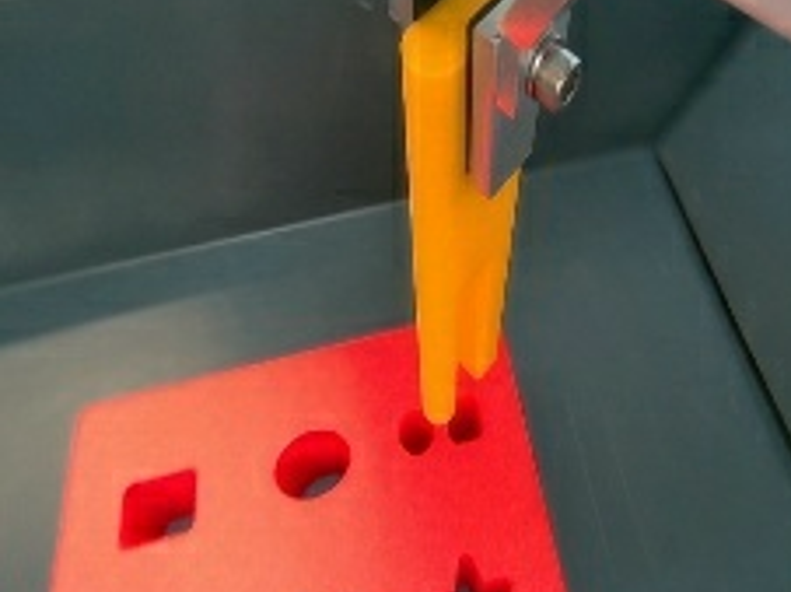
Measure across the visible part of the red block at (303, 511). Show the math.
Actual span ≈ 23.1 cm
Edges: (64, 511), (544, 511)
Apparent span = 544 − 64 = 480 px
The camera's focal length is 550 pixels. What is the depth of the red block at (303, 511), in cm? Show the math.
Depth = focal length × actual span ÷ apparent span = 550 × 23.1 ÷ 480 = 26.5 cm
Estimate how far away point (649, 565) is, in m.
0.295
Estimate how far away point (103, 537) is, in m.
0.256
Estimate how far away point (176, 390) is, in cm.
29.0
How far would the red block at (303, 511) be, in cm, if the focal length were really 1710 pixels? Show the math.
Depth = focal length × actual span ÷ apparent span = 1710 × 23.1 ÷ 480 = 82.3 cm
